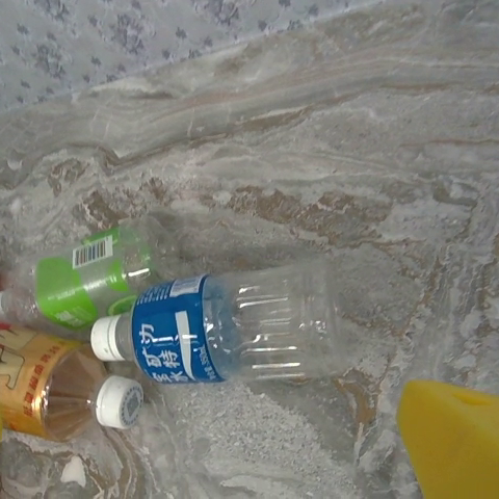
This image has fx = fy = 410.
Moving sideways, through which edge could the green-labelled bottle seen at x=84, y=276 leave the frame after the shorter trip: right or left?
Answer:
left
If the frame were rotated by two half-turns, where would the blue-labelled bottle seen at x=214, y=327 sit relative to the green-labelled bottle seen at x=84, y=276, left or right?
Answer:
right
